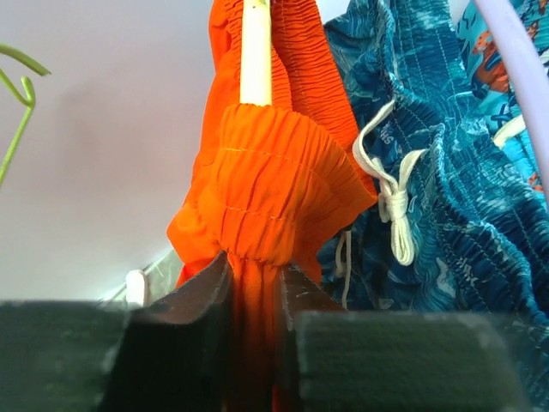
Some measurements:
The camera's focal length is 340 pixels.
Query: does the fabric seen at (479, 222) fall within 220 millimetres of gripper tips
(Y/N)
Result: Y
